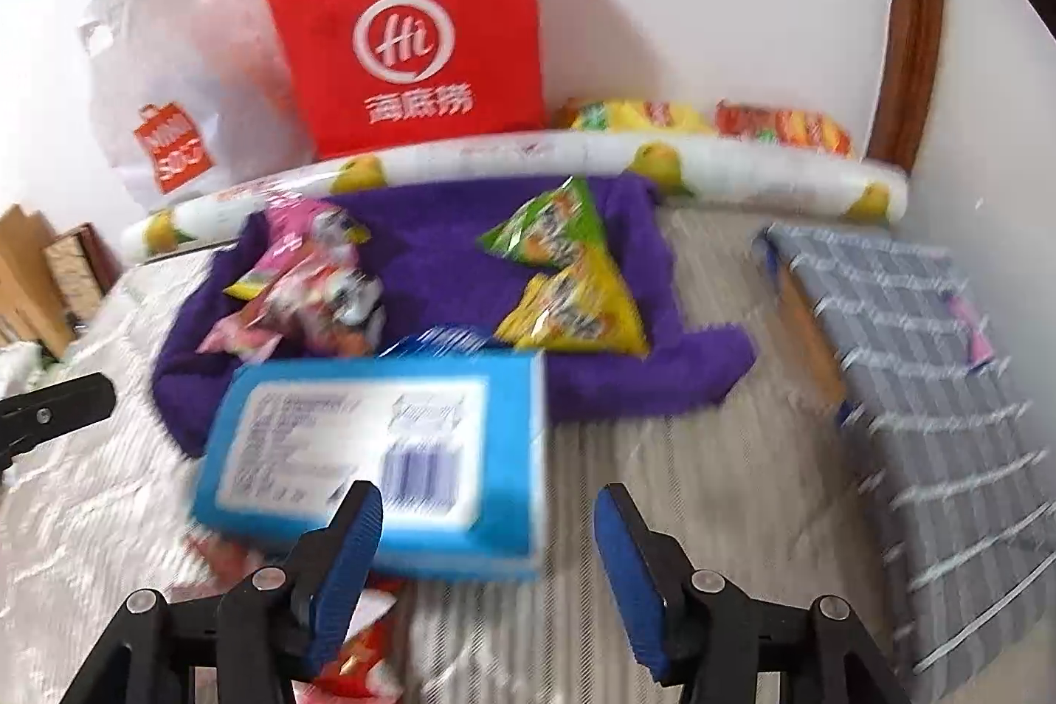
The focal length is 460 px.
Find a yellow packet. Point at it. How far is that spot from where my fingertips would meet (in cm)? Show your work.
Where the fingertips would meet: pixel (493, 500), depth ≈ 12.9 cm
Yellow packet: pixel (584, 308), depth ≈ 22.9 cm
Ahead = object depth − fingertip depth = 22.9 − 12.9 = 10.0 cm
Right of the fingertips ≈ 4.7 cm
Down from the fingertips ≈ -7.1 cm
Straight-line distance = √(ahead² + right² + down²) = √(10.0² + 4.7² + (-7.1)²) = 13.1 cm
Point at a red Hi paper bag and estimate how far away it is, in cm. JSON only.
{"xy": [407, 21], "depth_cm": 28.2}
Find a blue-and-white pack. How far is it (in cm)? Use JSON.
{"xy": [449, 434], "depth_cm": 17.4}
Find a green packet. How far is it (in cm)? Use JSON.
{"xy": [551, 231], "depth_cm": 28.4}
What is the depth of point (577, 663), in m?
0.164
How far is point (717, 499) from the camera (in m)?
0.202
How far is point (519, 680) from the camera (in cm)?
16.2
